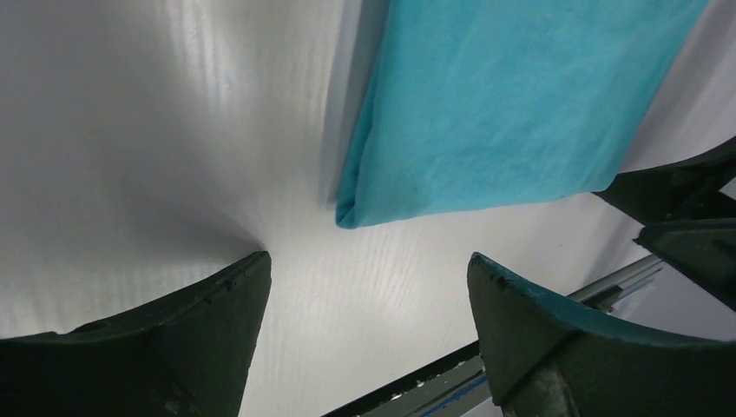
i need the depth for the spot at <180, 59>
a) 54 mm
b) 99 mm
b) 99 mm

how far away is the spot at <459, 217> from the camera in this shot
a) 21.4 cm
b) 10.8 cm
a) 21.4 cm

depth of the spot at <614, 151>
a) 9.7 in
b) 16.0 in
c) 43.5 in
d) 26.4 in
a) 9.7 in

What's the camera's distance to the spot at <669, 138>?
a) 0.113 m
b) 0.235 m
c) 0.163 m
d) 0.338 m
d) 0.338 m

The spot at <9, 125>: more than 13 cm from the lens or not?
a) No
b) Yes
a) No

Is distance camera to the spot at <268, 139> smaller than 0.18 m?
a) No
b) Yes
b) Yes

